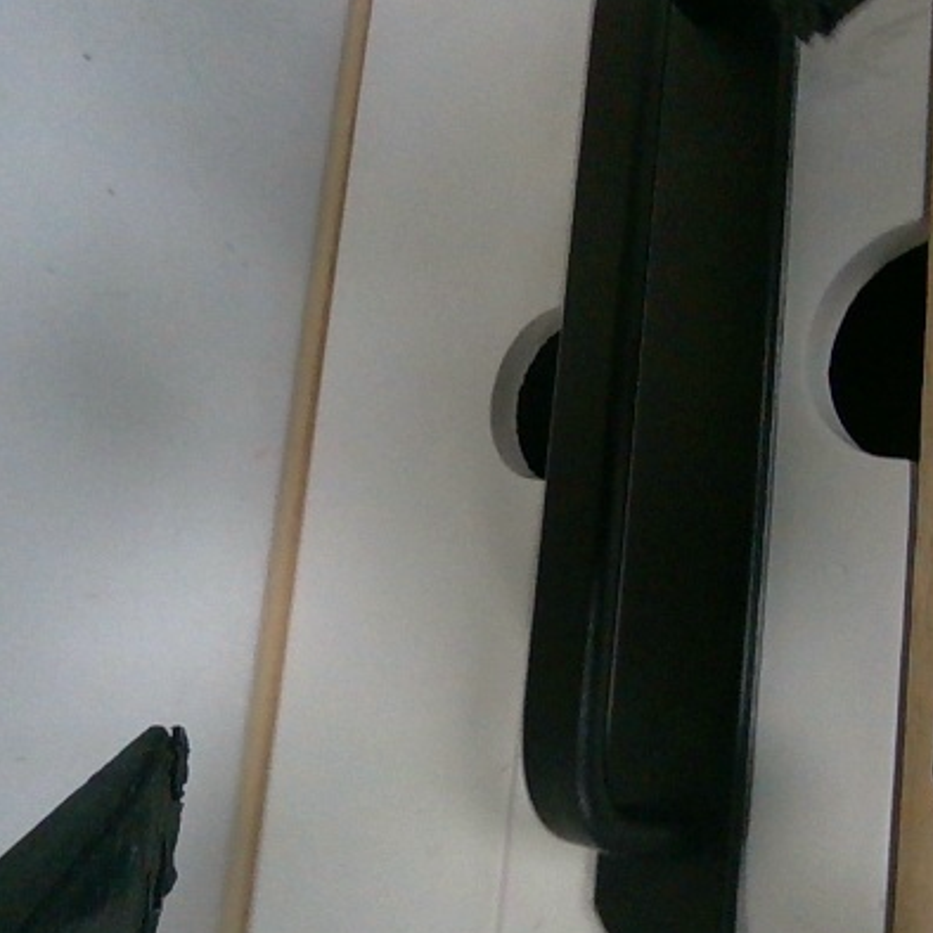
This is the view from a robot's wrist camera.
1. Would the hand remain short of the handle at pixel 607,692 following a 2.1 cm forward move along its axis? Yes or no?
yes
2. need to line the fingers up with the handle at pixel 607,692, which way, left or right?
right
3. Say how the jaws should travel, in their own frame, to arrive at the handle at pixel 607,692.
right by 1.6 cm, then down by 2.6 cm, then forward by 3.7 cm
